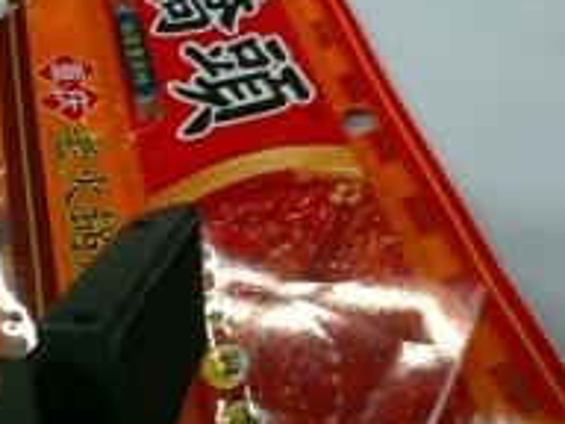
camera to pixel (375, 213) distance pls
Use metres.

0.133 m

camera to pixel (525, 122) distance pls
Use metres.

0.150 m

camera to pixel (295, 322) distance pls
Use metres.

0.122 m

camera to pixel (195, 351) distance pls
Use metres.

0.096 m

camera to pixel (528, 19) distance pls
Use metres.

0.166 m

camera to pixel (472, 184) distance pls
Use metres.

0.144 m

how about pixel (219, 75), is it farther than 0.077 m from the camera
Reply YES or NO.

YES

